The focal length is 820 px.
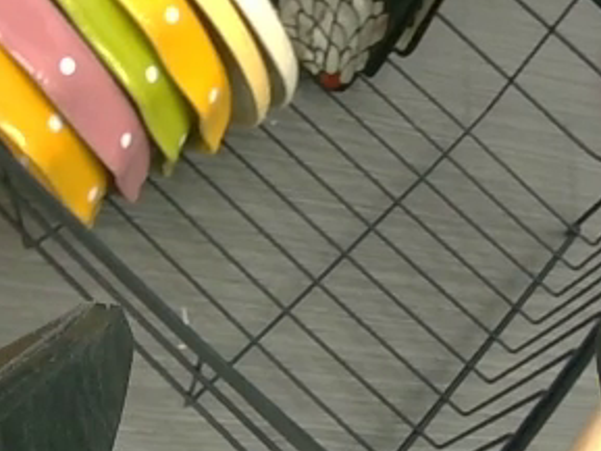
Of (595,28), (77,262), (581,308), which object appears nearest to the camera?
(77,262)

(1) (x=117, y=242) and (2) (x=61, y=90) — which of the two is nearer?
(2) (x=61, y=90)

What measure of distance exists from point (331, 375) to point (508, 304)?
13.1cm

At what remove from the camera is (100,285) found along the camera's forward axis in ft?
1.490

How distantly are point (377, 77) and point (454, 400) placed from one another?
0.228m

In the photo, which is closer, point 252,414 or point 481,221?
point 252,414

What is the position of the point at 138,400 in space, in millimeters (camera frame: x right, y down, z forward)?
(-84, 91, 437)

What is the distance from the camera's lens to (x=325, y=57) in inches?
20.49

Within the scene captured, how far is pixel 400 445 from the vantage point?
1.500 ft

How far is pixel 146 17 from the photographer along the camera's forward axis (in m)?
0.333

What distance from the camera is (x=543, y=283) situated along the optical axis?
526 mm

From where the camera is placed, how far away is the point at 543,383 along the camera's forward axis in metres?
0.494

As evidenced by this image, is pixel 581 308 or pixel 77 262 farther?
pixel 581 308

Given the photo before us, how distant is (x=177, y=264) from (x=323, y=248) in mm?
88

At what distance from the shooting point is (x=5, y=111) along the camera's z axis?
30.8 cm

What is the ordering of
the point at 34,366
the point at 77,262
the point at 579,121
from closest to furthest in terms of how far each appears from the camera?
1. the point at 34,366
2. the point at 77,262
3. the point at 579,121

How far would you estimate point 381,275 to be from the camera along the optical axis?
49.9 cm

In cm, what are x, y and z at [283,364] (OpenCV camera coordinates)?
(-0.8, 7.6, 45.1)

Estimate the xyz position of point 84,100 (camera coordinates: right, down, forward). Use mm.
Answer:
(-83, -49, 326)

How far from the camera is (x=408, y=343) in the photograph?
0.483 metres

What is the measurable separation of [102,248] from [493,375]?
0.871 feet

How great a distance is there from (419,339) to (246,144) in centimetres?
16.0

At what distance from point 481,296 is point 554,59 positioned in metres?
0.222
